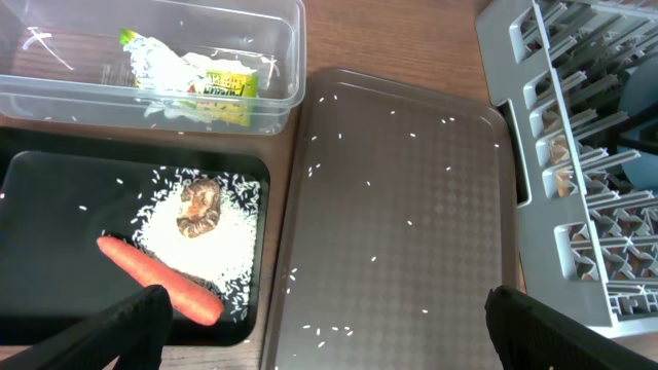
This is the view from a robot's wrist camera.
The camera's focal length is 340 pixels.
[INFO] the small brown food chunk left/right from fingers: left by 13.4 cm
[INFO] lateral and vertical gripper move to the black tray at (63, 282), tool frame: left by 25.6 cm and down by 14.9 cm
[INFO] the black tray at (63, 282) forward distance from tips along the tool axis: 17.1 cm
